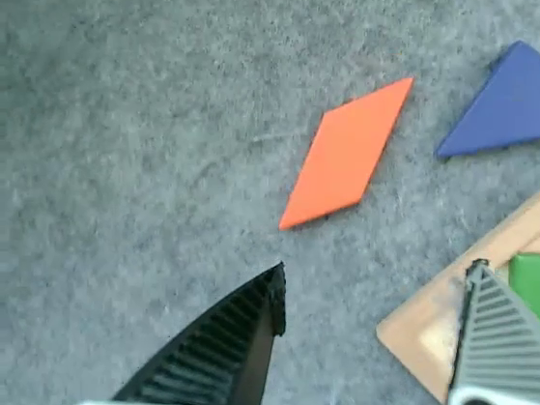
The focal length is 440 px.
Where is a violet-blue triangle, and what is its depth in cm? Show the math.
Position in the image: (529, 101)
Endpoints: (511, 46), (529, 141)
Apparent span = sqrt((529 - 511)^2 + (141 - 46)^2) = 97 px
Actual span: about 3.3 cm
Depth = focal length * actual span / apparent span = 440 * 3.3 / 97 = 15.0 cm
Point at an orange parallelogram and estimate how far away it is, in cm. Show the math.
Position in the image: (349, 152)
Endpoints: (313, 139), (375, 166)
Apparent span = sqrt((375 - 313)^2 + (166 - 139)^2) = 68 px
Actual span: about 2.5 cm
Depth = focal length * actual span / apparent span = 440 * 2.5 / 68 = 16.2 cm
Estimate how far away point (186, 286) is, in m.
0.191
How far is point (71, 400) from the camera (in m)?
0.211
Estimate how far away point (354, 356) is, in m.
0.187
